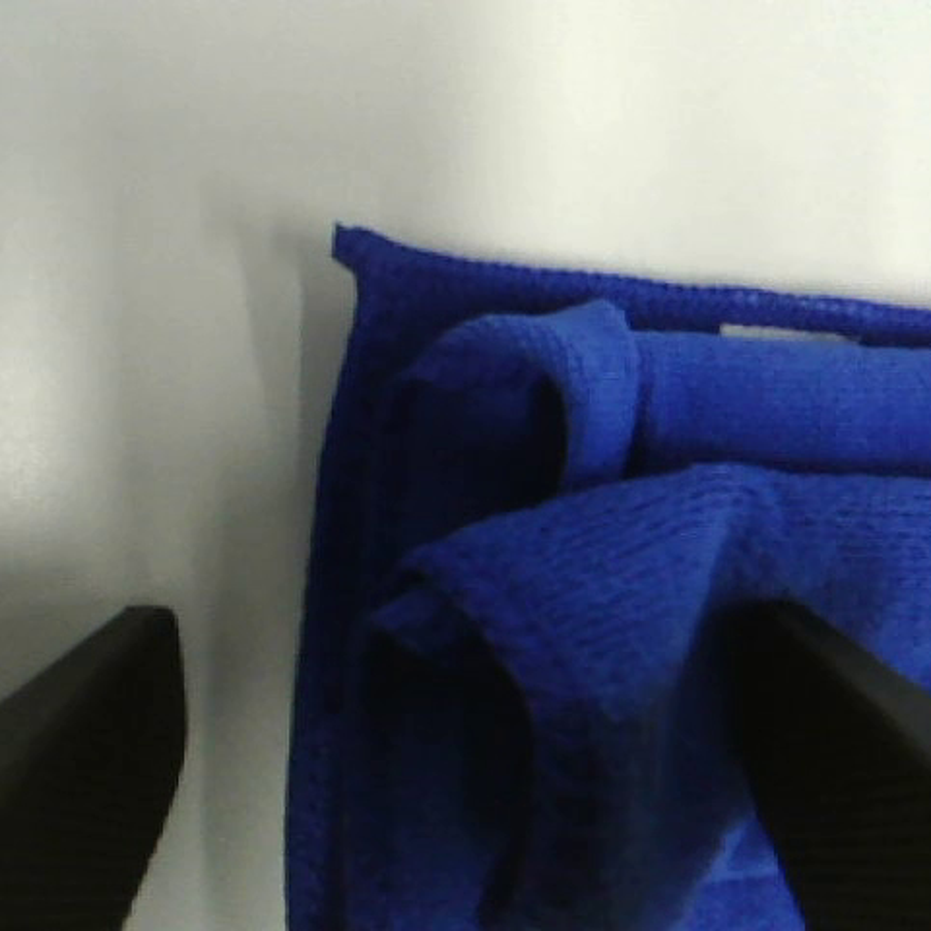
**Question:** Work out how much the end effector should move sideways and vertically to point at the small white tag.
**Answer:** Right 4.0 cm and up 3.5 cm

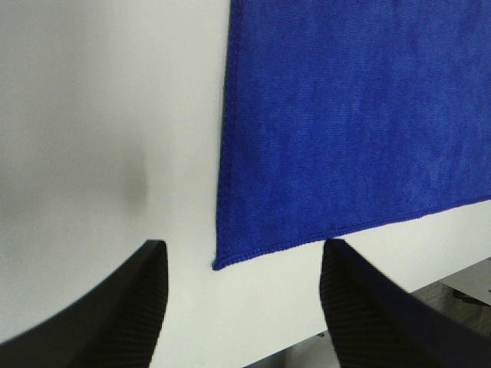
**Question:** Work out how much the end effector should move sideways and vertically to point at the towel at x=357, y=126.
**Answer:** Right 6.0 cm and up 2.2 cm

